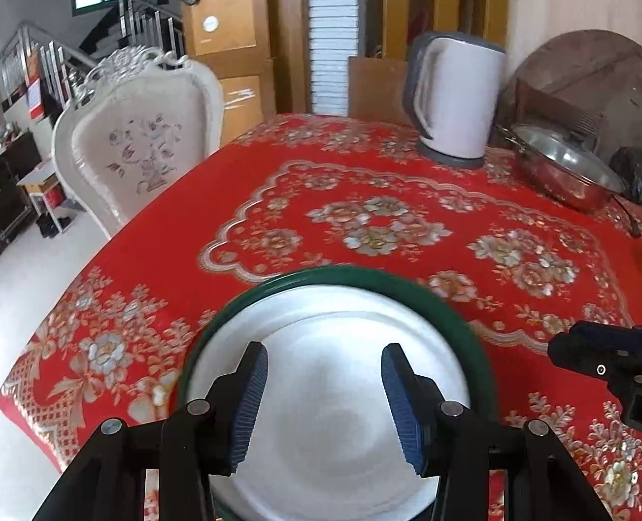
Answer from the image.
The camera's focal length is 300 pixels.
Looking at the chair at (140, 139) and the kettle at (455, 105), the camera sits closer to the kettle.
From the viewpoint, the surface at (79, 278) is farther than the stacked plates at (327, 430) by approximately 0.147 meters.
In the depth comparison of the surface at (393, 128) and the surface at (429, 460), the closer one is the surface at (429, 460).
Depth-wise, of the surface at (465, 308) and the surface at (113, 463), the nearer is the surface at (113, 463).
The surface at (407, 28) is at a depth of 0.781 meters.
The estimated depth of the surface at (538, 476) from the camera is 0.044 meters.
